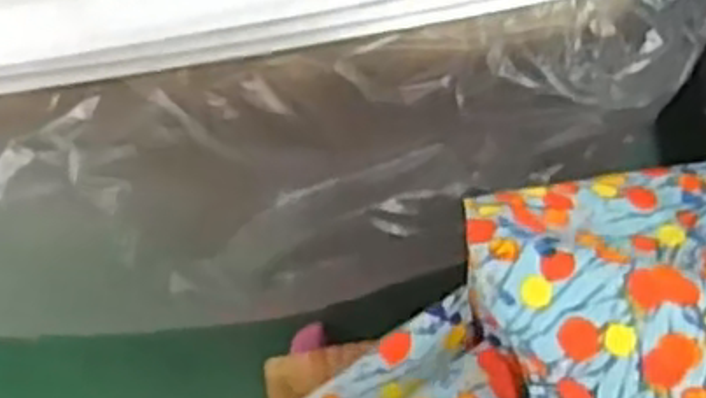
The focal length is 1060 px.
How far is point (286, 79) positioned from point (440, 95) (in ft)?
0.280

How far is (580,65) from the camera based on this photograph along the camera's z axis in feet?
1.771

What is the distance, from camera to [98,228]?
56.2cm

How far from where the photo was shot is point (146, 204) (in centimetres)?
56.5

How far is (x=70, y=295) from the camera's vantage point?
578 mm

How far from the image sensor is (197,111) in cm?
55.3

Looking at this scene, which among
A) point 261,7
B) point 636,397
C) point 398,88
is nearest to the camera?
point 636,397

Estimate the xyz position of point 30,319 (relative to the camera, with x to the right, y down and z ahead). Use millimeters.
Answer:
(-180, 67, 587)

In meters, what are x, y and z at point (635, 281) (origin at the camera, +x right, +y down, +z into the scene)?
(0.098, 0.028, 0.381)

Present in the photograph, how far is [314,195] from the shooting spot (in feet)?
1.947

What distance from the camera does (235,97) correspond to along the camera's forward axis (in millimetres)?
553

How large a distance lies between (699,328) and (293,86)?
0.839 feet

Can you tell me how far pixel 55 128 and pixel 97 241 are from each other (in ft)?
0.210

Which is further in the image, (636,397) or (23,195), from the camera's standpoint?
(23,195)

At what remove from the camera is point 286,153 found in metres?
0.578

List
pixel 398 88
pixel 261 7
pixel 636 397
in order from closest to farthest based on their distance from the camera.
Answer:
pixel 636 397
pixel 261 7
pixel 398 88

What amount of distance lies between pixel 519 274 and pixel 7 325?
1.060 ft

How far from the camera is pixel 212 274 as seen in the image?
588mm

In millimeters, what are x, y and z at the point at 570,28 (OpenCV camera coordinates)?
(110, -87, 540)

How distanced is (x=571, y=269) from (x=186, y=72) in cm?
24.8

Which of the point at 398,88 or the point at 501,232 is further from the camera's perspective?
the point at 398,88

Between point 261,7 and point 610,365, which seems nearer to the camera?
point 610,365

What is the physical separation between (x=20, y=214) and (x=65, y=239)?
0.090 feet
